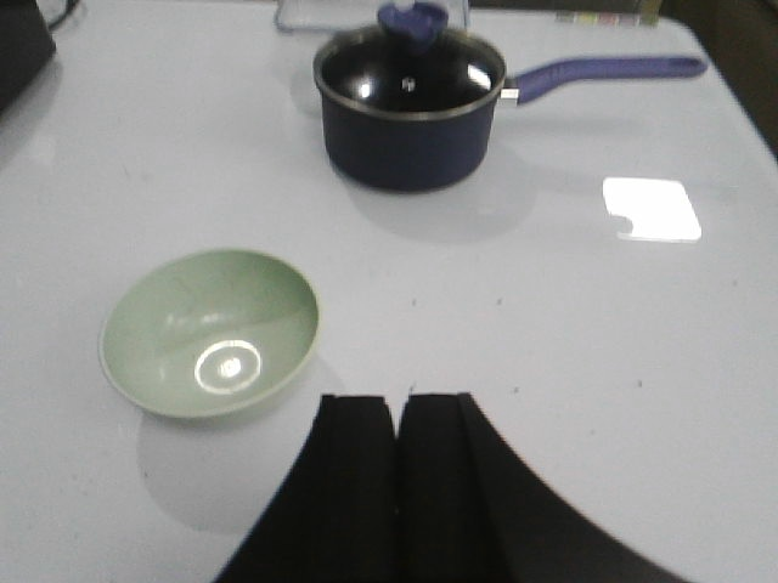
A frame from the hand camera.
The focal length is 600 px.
The green bowl at pixel (212, 333) — how wide is it in reality (metres)? Round it. Number only.
Answer:
0.14
